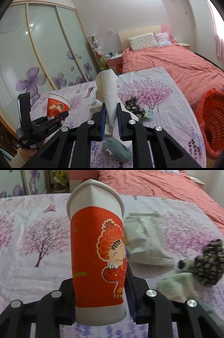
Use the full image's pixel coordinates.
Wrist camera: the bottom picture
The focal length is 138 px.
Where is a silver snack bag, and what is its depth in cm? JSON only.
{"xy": [144, 241], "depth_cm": 22.2}
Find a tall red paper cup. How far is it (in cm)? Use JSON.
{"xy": [97, 250], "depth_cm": 7.0}
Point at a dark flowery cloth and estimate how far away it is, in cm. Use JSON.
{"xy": [210, 266], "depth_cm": 17.0}
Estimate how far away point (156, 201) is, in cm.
43.3
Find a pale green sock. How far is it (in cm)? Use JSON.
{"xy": [177, 286], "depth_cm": 17.4}
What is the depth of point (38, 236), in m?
0.269
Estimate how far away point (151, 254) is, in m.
0.213
